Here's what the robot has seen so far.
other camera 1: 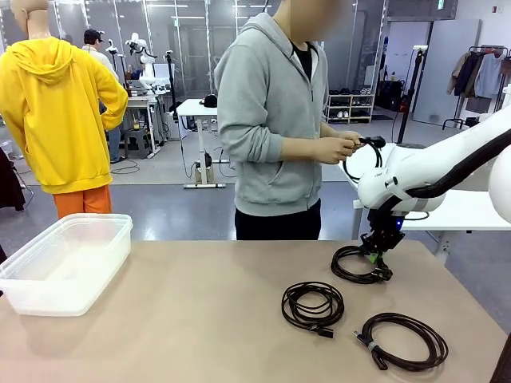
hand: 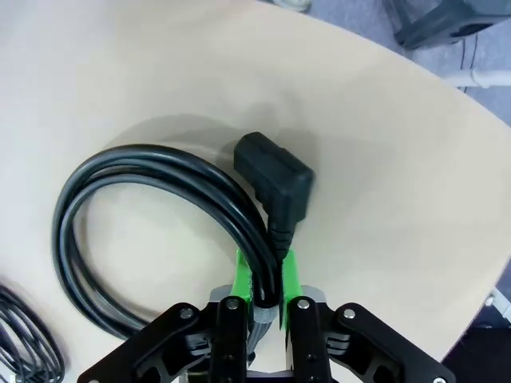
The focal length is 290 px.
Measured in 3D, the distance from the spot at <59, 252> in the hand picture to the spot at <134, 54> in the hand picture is 13 centimetres.
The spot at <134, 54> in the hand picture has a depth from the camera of 13 centimetres.
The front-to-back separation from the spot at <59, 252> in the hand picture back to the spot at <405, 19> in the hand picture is 63 centimetres.
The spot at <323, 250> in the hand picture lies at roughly 16 centimetres from the camera.
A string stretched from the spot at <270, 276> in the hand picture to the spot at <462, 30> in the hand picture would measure 119 centimetres.
